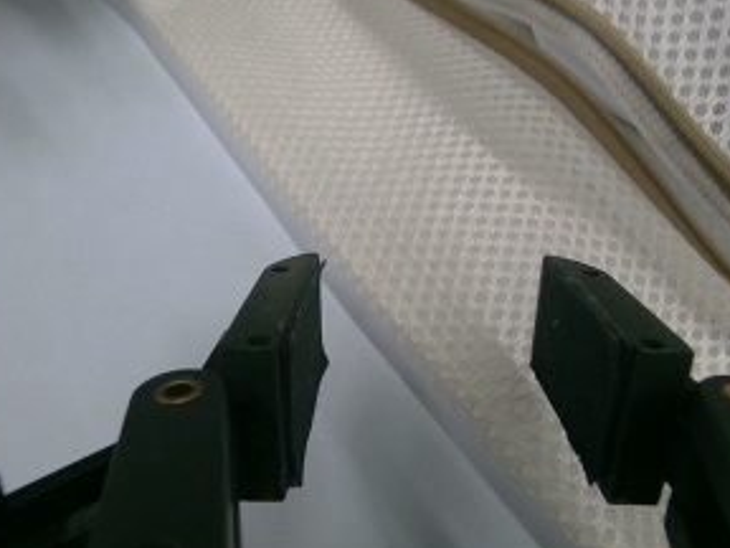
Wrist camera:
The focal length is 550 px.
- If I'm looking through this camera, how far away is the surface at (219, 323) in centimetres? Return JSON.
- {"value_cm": 13.6}
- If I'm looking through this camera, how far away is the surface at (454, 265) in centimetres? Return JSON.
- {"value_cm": 13.2}
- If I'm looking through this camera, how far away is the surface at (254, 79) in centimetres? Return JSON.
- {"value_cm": 17.0}
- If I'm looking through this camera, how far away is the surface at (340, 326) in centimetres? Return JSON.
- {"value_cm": 13.5}
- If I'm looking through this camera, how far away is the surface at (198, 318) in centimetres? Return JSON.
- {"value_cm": 13.7}
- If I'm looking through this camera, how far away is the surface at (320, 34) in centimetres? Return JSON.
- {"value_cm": 18.0}
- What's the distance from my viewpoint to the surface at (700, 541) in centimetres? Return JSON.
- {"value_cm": 6.2}
